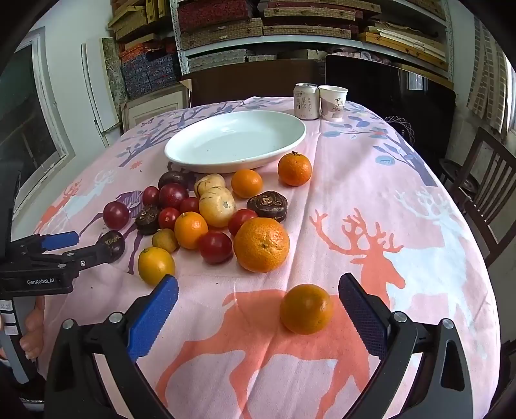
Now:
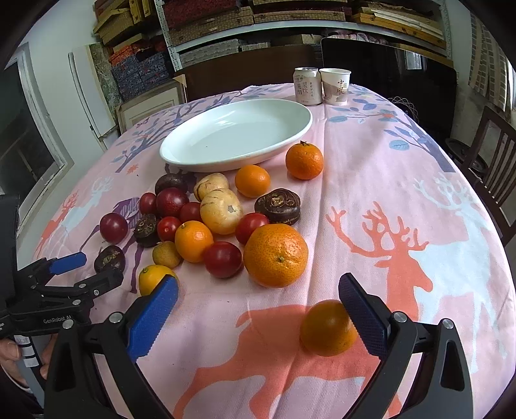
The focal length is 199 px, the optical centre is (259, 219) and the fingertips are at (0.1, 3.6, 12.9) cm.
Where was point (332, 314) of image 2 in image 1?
[309, 296]
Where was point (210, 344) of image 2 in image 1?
[198, 320]
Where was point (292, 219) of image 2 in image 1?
[278, 217]
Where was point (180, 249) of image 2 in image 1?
[178, 235]
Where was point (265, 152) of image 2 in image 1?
[260, 159]
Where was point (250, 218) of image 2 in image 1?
[242, 213]
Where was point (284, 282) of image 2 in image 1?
[267, 267]
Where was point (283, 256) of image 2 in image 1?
[267, 243]
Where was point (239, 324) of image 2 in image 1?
[225, 303]
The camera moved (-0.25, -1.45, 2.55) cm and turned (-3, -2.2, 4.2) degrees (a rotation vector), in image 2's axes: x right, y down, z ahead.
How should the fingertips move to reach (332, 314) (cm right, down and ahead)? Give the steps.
Match in image 1: (309, 296)
Lens distortion: too large to triangulate
Depth by eye ≈ 10.2 cm
Right of the camera ≈ 4.3 cm
Down from the camera ≈ 5.6 cm
From the fingertips = (right, down, depth) − fingertips = (4.3, 5.6, 10.2) − (0.1, 3.6, 12.9) = (4.2, 2.0, -2.7) cm
Would the fingertips close on that exact spot? maybe
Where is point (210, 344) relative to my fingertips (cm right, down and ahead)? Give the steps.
Match in image 1: (198, 320)
Lens distortion: too large to triangulate
Depth by eye ≈ 12.3 cm
Right of the camera ≈ -3.7 cm
Down from the camera ≈ 9.3 cm
From the fingertips = (right, down, depth) − fingertips = (-3.7, 9.3, 12.3) − (0.1, 3.6, 12.9) = (-3.8, 5.7, -0.6) cm
Would the fingertips close on that exact spot? no
